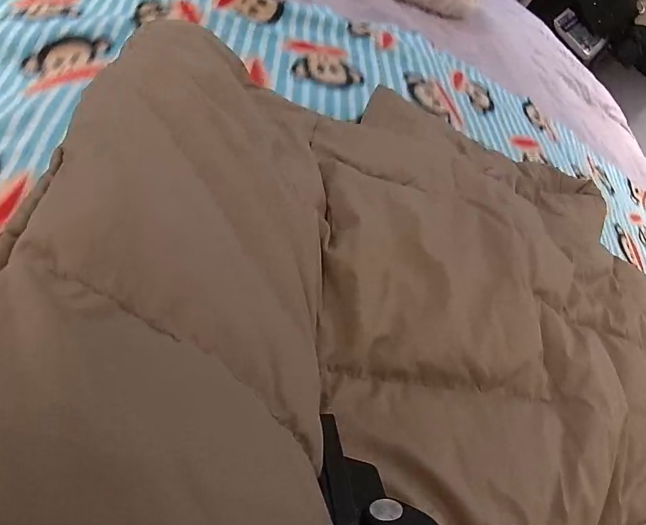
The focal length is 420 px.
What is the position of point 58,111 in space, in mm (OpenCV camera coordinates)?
(-175, -110, 236)

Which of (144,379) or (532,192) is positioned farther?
(532,192)

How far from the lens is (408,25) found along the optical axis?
0.53 metres

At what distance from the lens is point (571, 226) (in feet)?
0.93

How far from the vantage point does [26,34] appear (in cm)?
25.3

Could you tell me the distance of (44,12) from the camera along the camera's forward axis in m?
0.27

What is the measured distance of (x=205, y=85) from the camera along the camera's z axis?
0.14m

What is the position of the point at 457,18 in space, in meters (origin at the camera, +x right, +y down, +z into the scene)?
(0.255, -0.456, 0.667)

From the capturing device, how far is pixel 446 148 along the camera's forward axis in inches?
10.49

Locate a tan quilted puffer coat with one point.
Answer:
(417, 290)

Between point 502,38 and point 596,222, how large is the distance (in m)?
0.60

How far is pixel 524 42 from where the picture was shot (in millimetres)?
826

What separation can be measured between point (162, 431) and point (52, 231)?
5.2 centimetres

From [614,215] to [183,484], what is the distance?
2.153ft

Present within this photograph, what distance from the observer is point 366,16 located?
492mm

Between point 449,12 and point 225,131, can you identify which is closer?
point 225,131

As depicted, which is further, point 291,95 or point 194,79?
point 291,95
